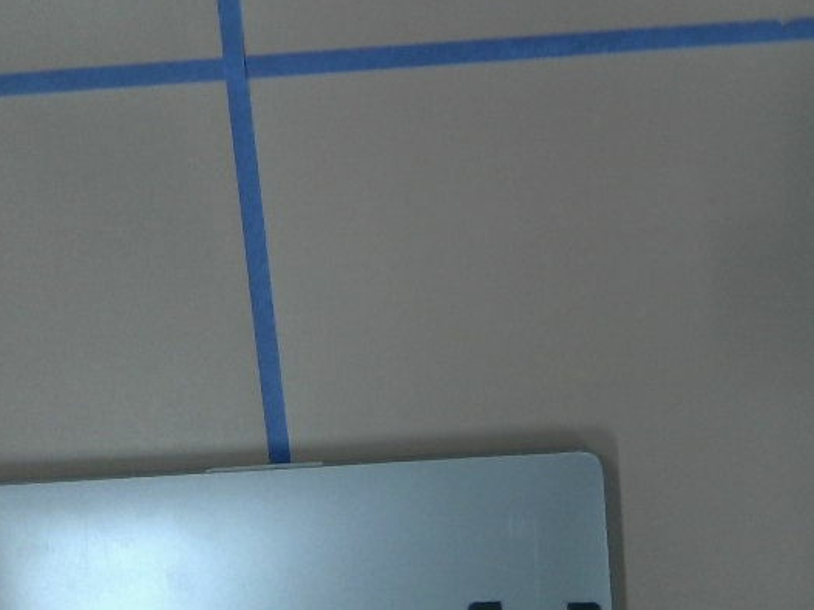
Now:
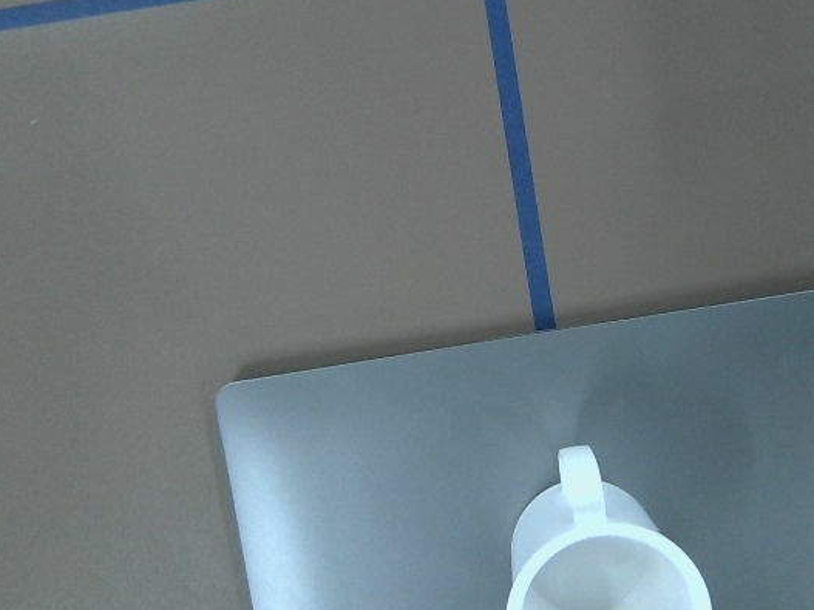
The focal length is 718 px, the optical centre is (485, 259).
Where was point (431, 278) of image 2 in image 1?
[166, 401]
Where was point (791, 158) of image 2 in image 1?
[540, 316]
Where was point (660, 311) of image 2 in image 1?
[394, 455]
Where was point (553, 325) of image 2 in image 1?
[288, 458]
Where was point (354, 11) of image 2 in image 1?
[97, 125]
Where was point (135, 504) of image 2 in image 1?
out of view
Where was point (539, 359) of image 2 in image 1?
[267, 492]
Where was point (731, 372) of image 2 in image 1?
[458, 524]
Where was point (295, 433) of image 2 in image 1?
[27, 536]
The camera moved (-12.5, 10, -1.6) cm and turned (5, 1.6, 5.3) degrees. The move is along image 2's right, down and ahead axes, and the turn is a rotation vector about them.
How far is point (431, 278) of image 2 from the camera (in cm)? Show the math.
In image 1: (166, 401)
Lens distortion: small
With the camera's turn undone = (166, 401) rotated by (-5, -1.6, -5.3) degrees = (152, 501)
Parallax in x = 152 − 431 = -279 px
Pixels from centre = 152 − 485 = -333 px
Depth = (focal length × move right − pixels from centre × move ahead) / parallax = (718 × (-12.5) − (-333) × (-1.6)) / (-279) = (-8975 − 532.8) / (-279) = -9507.8 / (-279) = 34.1 cm
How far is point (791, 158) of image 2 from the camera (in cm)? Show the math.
In image 1: (540, 316)
Lens distortion: small
With the camera's turn undone = (540, 316) rotated by (-5, -1.6, -5.3) degrees = (528, 375)
Parallax in x = 528 − 791 = -263 px
Pixels from centre = 528 − 485 = 43 px
Depth = (focal length × move right − pixels from centre × move ahead) / parallax = (718 × (-12.5) − 43 × (-1.6)) / (-263) = (-8975 − (-68.8)) / (-263) = -8906.2 / (-263) = 33.9 cm
